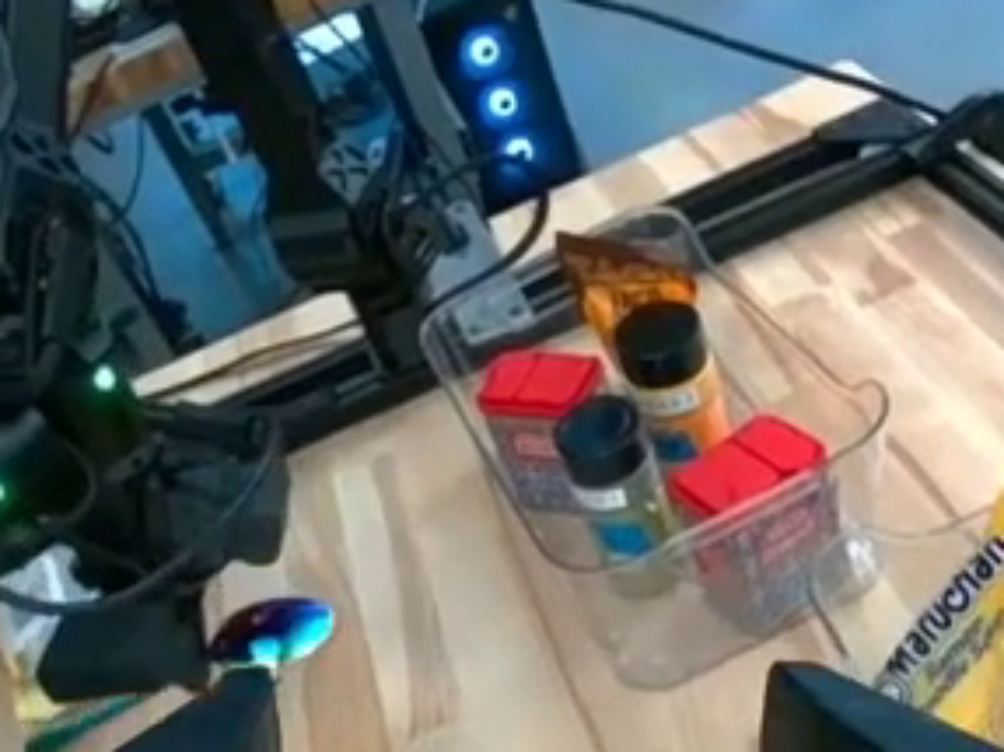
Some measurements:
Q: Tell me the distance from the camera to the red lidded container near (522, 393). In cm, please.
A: 62.4
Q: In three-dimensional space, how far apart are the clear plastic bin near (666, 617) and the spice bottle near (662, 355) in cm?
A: 13.2
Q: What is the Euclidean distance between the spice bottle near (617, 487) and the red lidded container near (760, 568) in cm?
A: 7.8
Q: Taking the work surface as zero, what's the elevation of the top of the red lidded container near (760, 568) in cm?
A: 8.5
